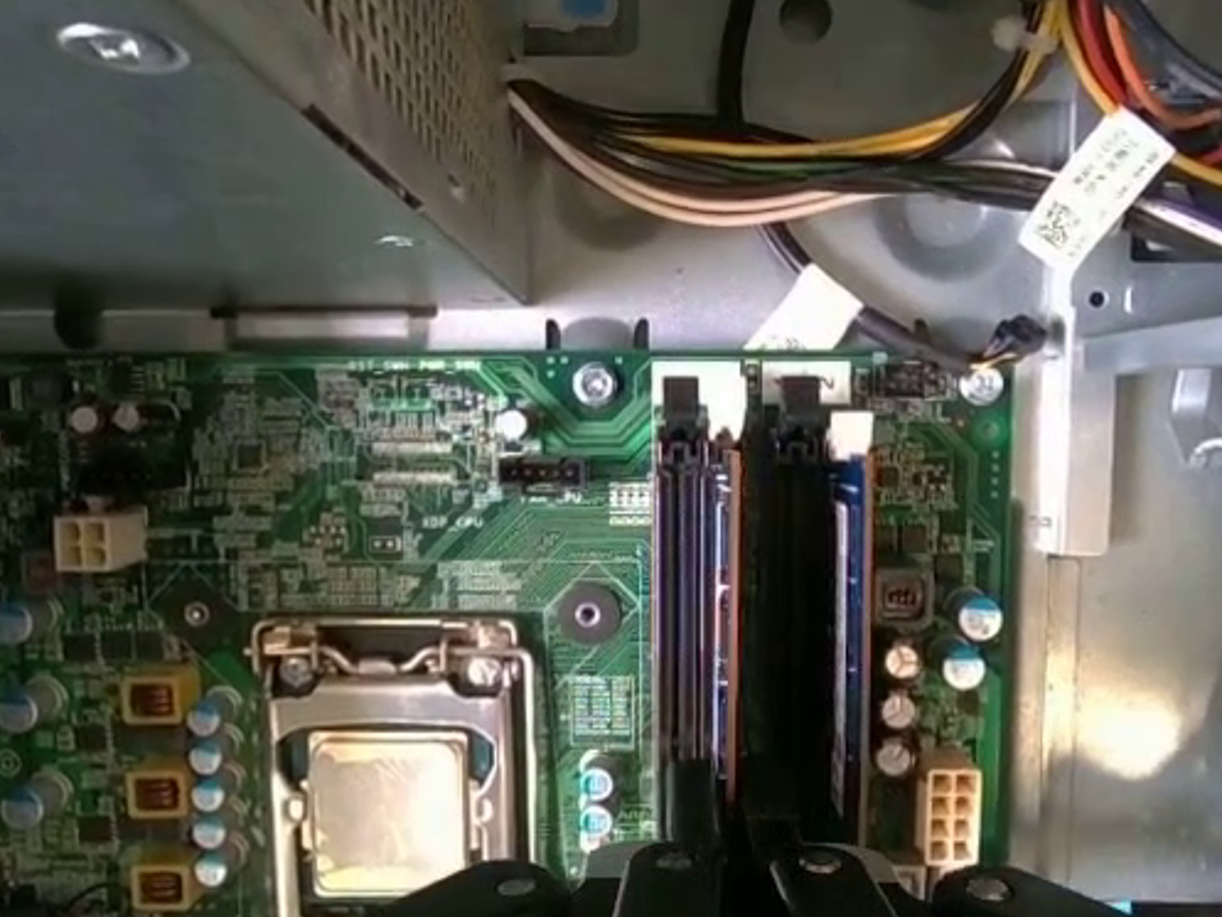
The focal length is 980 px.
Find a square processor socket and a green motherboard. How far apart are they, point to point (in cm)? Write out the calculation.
Square processor socket: pixel (389, 832), depth ≈ 18.4 cm
Green motherboard: pixel (247, 645), depth ≈ 18.6 cm
Gap across the image ≈ 4.5 cm
Depth gap = 18.6 − 18.4 = 0.2 cm
Total distance = √(gap across the image² + depth gap²) = √(4.5² + 0.2²) = 4.5 cm
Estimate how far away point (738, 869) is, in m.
0.13
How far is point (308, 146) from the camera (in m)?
0.07
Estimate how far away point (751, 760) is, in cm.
15.9
